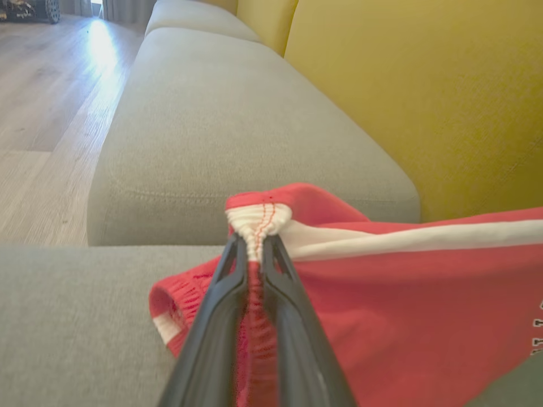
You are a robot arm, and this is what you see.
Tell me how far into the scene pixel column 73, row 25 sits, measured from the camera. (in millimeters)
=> Approx. 2241mm
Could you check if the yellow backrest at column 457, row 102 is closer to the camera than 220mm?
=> No
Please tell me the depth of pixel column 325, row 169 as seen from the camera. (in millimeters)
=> Approx. 460mm
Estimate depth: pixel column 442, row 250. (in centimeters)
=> Approx. 13.8cm
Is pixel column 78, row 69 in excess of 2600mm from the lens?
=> No
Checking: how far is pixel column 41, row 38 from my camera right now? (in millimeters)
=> Approx. 1790mm
